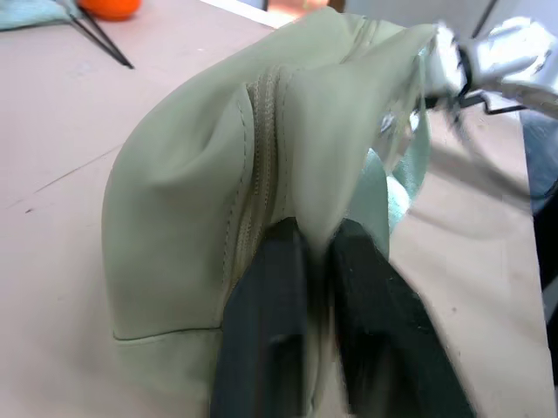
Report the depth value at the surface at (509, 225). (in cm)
Approximately 34.7 centimeters.

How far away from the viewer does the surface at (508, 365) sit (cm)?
Somewhere near 22.8 centimeters.

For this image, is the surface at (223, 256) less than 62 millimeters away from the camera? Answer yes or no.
no

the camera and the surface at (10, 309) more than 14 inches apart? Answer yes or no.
no

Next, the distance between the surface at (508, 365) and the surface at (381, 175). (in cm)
roughly 21.1 centimeters

